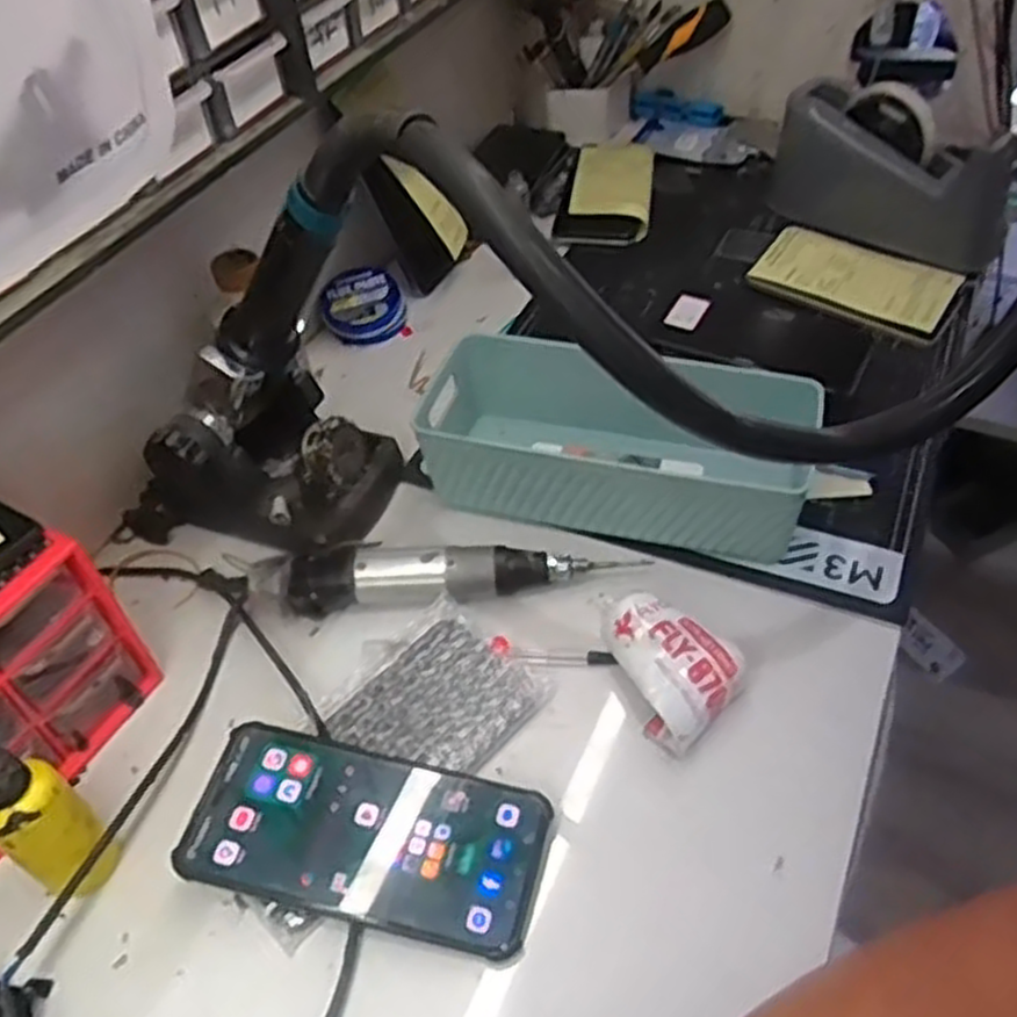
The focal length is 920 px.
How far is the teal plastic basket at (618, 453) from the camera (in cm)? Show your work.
Opposite edges: (417, 408), (812, 471)
Actual span across the view ≈ 25.5 cm
Span in pixels = √((812 − 417)² + (471 − 408)²) = 400 px
Depth = focal length × actual span / span in pixels = 920 × 25.5 / 400 = 58.6 cm
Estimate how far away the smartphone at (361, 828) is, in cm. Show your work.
Opposite edges: (200, 796), (539, 883)
Actual span across the view ≈ 16.7 cm
Span in pixels = √((539 − 200)² + (883 − 796)²) = 350 px
Depth = focal length × actual span / span in pixels = 920 × 16.7 / 350 = 43.9 cm
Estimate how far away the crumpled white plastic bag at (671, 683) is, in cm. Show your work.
Opposite edges: (599, 603), (723, 710)
Actual span across the view ≈ 9.0 cm
Span in pixels = √((723 − 599)² + (710 − 603)²) = 164 px
Depth = focal length × actual span / span in pixels = 920 × 9.0 / 164 = 50.5 cm
